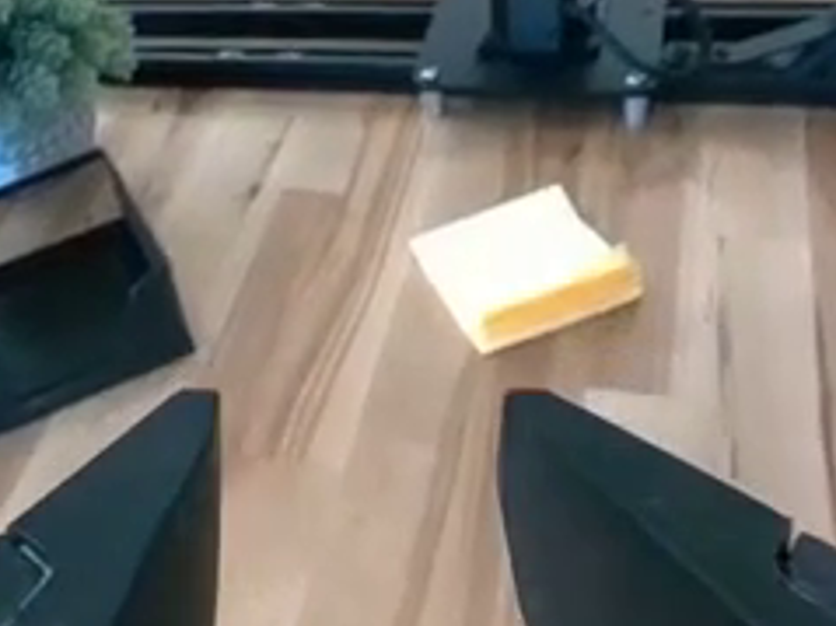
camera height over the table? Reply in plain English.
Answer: The camera is at 370 mm.
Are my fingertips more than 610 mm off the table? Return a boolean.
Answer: False.
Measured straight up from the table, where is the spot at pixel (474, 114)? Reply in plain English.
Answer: Its height is 0 mm.
